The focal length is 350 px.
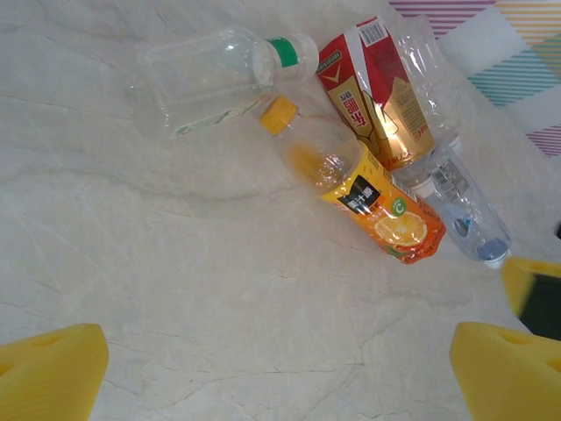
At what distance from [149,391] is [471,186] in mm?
367

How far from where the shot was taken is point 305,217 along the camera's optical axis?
1.072 ft

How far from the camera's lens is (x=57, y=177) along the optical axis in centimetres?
22.9

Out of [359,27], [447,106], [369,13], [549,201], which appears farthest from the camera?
[549,201]

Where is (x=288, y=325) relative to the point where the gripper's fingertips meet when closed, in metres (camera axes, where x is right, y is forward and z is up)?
(0.011, 0.210, -0.065)

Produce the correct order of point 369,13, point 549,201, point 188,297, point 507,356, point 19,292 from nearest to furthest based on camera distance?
point 507,356, point 19,292, point 188,297, point 369,13, point 549,201

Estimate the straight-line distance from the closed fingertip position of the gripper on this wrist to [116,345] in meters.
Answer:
0.187

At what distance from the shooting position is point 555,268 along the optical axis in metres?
0.218

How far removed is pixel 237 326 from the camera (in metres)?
0.279

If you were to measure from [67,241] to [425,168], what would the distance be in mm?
332

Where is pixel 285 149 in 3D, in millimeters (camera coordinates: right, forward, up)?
(9, 307, 55)

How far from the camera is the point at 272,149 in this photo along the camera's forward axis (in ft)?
1.041

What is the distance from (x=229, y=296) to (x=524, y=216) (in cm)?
50.6

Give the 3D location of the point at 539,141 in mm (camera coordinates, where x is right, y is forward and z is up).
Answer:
(460, 594, 122)

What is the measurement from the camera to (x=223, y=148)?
0.961 ft

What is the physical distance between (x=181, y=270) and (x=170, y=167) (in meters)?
0.080

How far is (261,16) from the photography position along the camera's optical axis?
33.0 centimetres

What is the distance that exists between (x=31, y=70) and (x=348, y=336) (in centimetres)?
33.6

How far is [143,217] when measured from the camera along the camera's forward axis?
0.832 ft

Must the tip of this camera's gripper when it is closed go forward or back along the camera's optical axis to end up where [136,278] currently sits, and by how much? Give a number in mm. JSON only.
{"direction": "forward", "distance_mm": 153}

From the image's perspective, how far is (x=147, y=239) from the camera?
0.253m

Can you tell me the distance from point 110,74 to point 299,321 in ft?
0.830

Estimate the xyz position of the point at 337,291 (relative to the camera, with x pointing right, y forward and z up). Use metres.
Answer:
(0.061, 0.334, -0.078)

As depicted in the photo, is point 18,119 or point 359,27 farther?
point 359,27

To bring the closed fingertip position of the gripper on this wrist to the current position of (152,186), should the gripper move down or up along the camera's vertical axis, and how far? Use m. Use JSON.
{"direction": "up", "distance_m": 0.054}

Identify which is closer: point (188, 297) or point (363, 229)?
point (188, 297)

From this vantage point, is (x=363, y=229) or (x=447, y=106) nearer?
(x=363, y=229)
